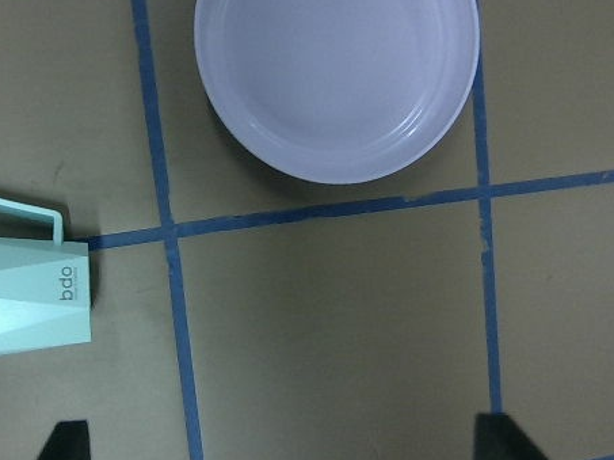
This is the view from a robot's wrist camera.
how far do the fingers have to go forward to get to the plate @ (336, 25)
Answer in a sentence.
The remaining forward travel before the fingers are even with the plate @ (336, 25) is 30 centimeters.
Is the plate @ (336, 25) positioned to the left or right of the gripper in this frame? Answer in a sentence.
The side of the gripper that the plate @ (336, 25) is on is the right.
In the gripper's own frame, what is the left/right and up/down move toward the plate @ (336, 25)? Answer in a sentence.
The in-plane displacement from the gripper axis to the plate @ (336, 25) amounts to 6 centimeters right and 15 centimeters up.
